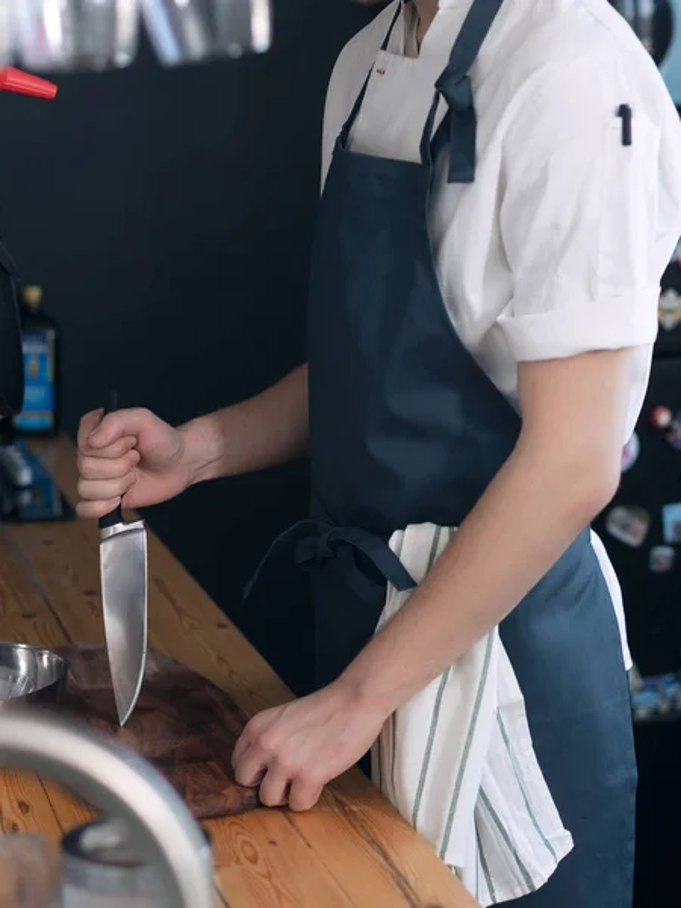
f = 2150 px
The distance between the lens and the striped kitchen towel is 1.9 meters.
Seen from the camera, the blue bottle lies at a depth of 3.2 meters.
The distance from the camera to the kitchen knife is 2.0 meters.
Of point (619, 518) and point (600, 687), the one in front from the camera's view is point (600, 687).
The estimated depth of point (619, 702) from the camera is 2.1 meters.
